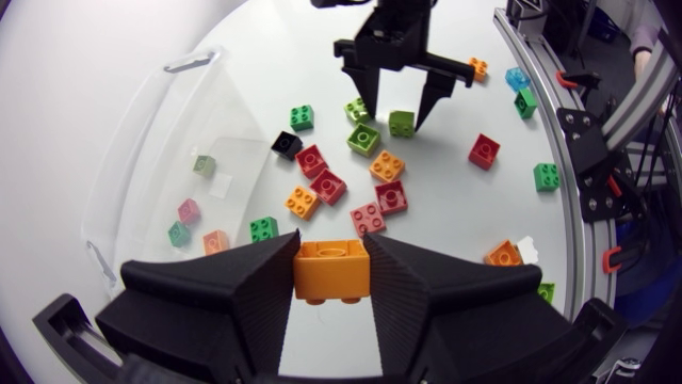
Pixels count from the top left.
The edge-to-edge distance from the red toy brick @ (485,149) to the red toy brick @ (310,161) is 18 centimeters.
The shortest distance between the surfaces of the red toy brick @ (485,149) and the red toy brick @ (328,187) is 16 centimeters.
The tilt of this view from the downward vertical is 24°.
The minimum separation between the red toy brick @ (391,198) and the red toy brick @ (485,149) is 9 centimeters.
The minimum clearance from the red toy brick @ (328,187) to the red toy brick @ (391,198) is 4 centimeters.
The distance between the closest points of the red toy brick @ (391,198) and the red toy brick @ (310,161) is 7 centimeters.
